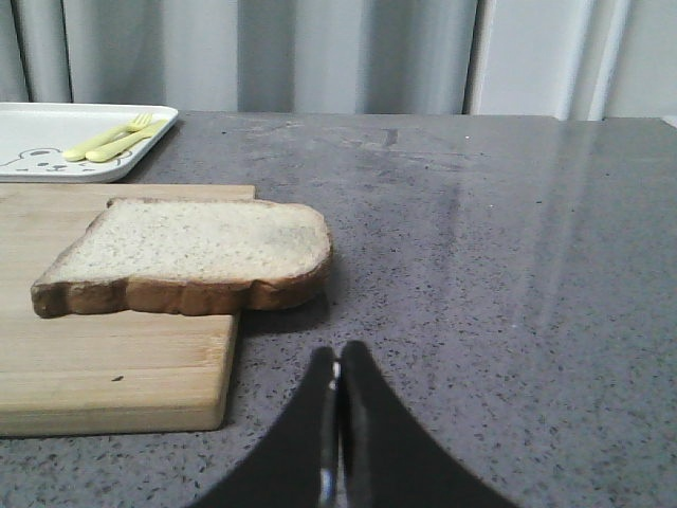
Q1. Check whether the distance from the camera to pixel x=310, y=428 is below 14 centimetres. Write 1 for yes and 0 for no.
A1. 1

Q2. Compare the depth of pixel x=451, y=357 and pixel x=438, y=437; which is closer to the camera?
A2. pixel x=438, y=437

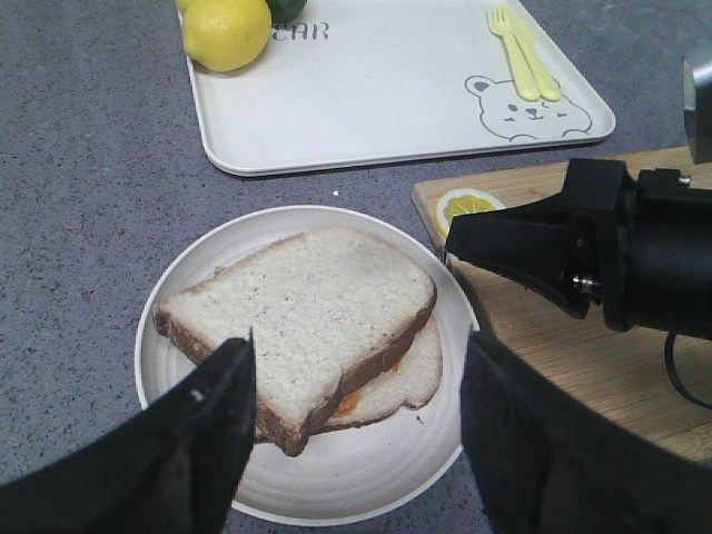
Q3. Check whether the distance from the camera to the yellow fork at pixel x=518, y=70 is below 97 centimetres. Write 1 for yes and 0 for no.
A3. 1

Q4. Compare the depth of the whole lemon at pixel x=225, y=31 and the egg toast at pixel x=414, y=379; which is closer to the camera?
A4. the egg toast

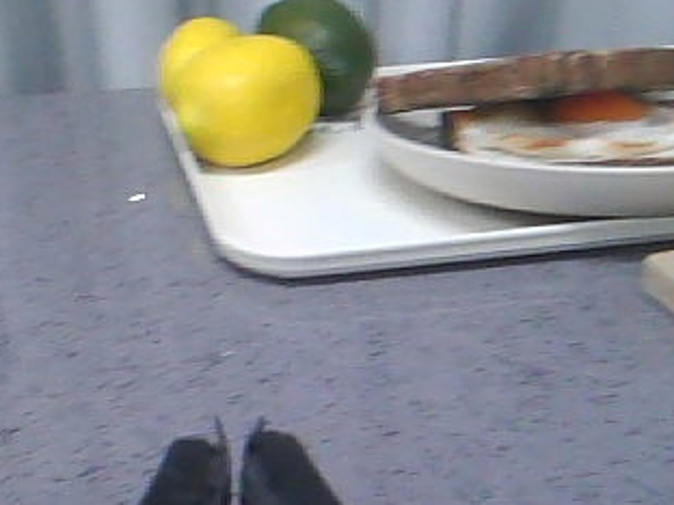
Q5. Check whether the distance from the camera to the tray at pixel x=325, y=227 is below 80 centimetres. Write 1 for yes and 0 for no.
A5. 1

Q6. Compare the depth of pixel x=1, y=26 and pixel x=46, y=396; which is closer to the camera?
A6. pixel x=46, y=396

